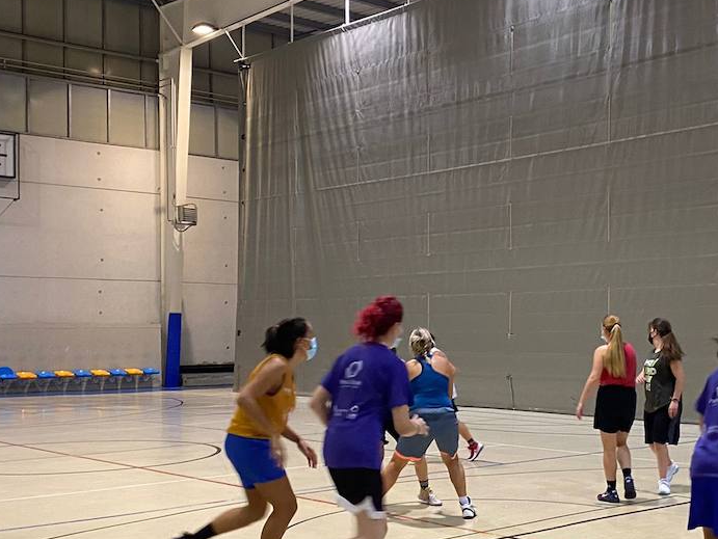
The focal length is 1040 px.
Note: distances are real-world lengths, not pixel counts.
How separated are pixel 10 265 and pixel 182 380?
18.8 feet

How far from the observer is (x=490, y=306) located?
21.8 m

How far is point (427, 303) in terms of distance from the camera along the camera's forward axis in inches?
913

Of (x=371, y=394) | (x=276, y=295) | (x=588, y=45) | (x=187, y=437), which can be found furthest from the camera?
(x=276, y=295)

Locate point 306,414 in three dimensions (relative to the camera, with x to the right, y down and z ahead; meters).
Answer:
(-1.04, 2.89, 20.66)

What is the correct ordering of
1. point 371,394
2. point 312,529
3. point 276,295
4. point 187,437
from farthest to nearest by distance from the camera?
point 276,295
point 187,437
point 312,529
point 371,394

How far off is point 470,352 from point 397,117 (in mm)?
5857

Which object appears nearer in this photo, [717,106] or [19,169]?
[717,106]

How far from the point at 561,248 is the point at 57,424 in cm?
996

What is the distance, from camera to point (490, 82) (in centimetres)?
2216

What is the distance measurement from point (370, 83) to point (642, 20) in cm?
792

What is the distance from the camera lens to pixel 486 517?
8902 millimetres

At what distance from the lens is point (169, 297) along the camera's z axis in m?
30.7

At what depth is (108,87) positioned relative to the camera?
100 feet

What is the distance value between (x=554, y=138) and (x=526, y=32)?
2.43 metres

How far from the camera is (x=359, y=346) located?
5.62 m

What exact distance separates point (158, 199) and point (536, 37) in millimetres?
14067

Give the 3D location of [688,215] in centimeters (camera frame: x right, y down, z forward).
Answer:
(582, -97, 1801)

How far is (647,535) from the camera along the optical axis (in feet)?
26.0

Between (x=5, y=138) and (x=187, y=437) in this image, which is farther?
(x=5, y=138)

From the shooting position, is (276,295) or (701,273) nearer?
(701,273)

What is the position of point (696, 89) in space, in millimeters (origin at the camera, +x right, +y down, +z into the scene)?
(5927, -3159, 18020)

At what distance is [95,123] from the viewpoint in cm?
3020
